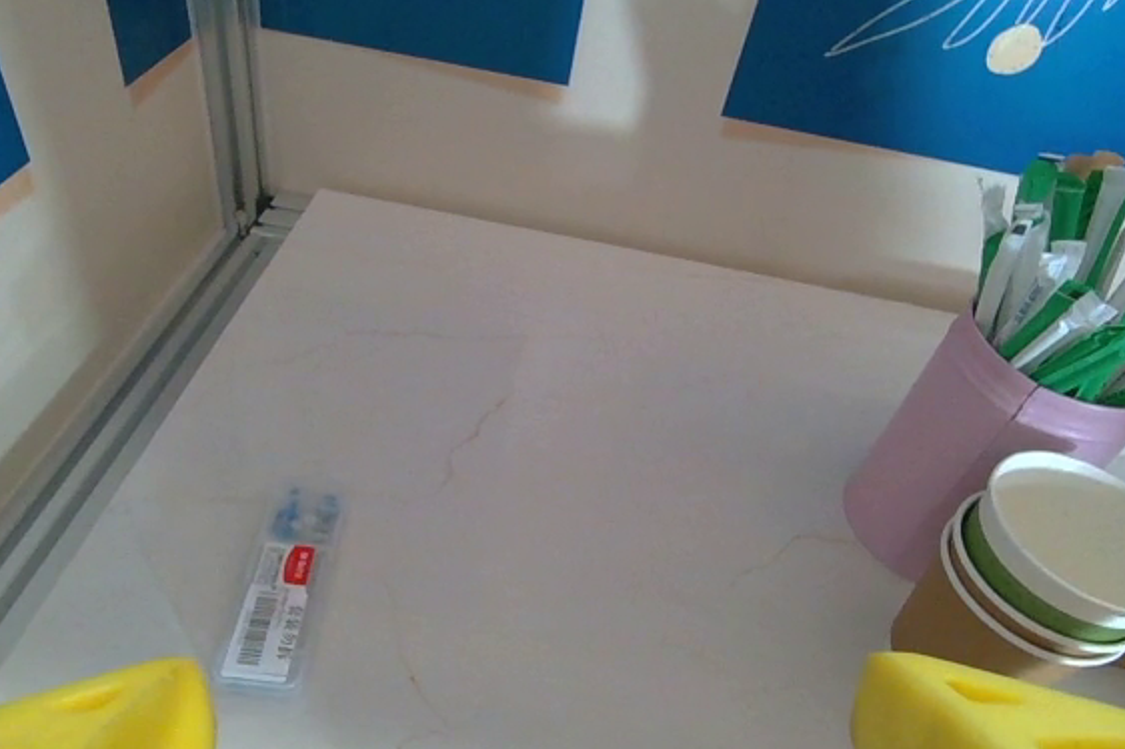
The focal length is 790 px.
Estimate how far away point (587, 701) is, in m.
0.394
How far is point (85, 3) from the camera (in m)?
0.463
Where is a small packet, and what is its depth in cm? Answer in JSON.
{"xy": [283, 587], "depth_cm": 39.7}
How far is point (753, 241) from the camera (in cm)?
69.3
